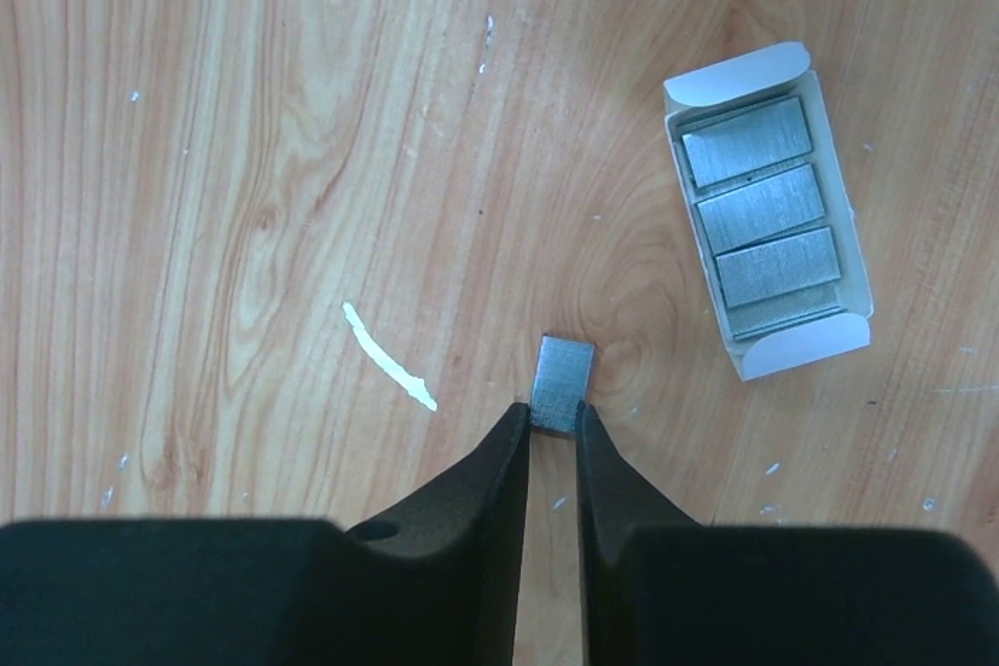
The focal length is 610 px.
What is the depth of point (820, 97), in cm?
12.7
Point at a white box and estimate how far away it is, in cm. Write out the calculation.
Position in the image: (749, 84)
Edges: (729, 59), (810, 362)
Apparent size = sqrt((810 - 729)**2 + (362 - 59)**2) = 314 px
Actual size ~ 6.6 cm
Distance from the camera = focal length * actual size / apparent size = 610 * 6.6 / 314 = 12.8 cm
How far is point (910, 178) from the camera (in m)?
0.140
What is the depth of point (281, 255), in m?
0.149
